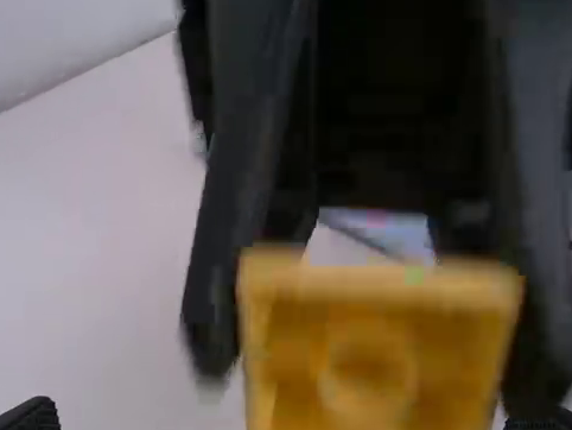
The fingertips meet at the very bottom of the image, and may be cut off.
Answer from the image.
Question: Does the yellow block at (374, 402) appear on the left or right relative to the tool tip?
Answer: Right

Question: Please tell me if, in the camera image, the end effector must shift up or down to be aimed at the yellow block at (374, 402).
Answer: Up

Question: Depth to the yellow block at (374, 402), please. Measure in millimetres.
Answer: 57 millimeters

